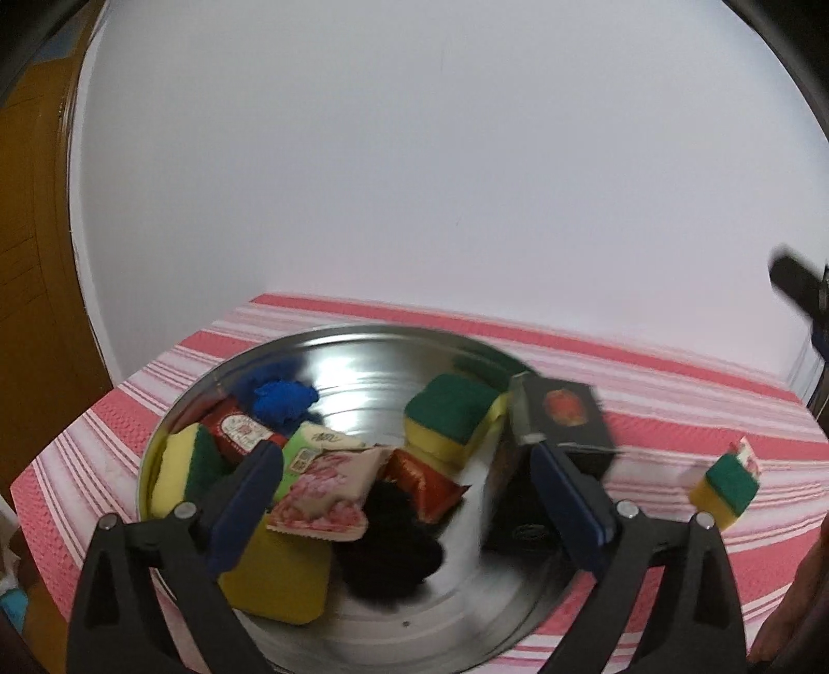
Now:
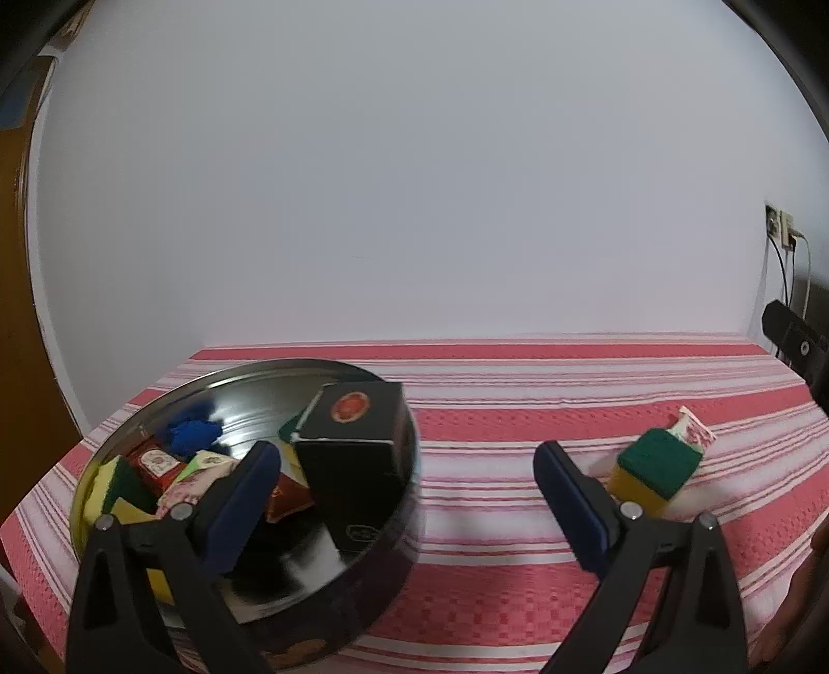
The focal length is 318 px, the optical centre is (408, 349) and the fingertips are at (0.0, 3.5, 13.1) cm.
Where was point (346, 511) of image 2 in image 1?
[532, 511]
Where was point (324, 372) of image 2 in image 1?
[448, 345]
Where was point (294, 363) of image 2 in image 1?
[412, 331]
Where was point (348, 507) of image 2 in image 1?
[535, 507]
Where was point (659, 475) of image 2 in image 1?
[734, 497]
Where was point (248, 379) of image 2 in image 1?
[355, 341]
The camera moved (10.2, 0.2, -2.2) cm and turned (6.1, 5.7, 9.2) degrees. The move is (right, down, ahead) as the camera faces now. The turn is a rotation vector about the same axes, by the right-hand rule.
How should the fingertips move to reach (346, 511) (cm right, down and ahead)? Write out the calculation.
In image 1: (532, 511)
Lens distortion: too large to triangulate
Depth ≈ 15.6 cm
Right of the camera ≈ -3.4 cm
Down from the camera ≈ 8.9 cm
From the fingertips = (right, down, depth) - fingertips = (-3.4, 8.9, 15.6) - (0.0, 3.5, 13.1) = (-3.4, 5.4, 2.5) cm
Between the fingers? no
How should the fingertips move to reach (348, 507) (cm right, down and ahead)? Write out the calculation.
In image 1: (535, 507)
Lens distortion: too large to triangulate
Depth ≈ 15.4 cm
Right of the camera ≈ -3.2 cm
Down from the camera ≈ 8.5 cm
From the fingertips = (right, down, depth) - fingertips = (-3.2, 8.5, 15.4) - (0.0, 3.5, 13.1) = (-3.2, 5.0, 2.3) cm
Between the fingers? no
